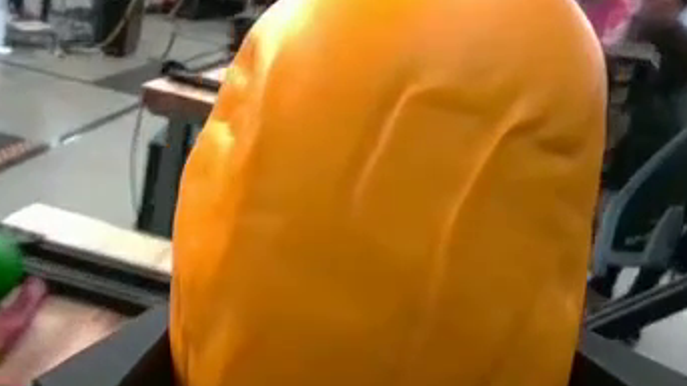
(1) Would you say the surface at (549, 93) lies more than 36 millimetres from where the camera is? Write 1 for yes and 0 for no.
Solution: 1
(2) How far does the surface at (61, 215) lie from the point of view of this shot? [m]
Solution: 0.769 metres.
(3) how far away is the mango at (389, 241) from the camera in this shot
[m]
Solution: 0.075 metres.
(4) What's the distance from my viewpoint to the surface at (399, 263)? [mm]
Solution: 75 millimetres.
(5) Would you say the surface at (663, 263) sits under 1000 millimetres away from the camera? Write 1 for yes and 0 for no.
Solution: 0
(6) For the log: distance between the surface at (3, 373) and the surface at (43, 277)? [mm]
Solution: 138 millimetres.
